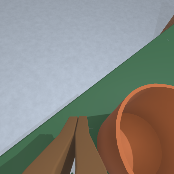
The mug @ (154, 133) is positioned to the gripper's right.
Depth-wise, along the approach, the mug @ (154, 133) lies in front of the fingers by 5 cm.
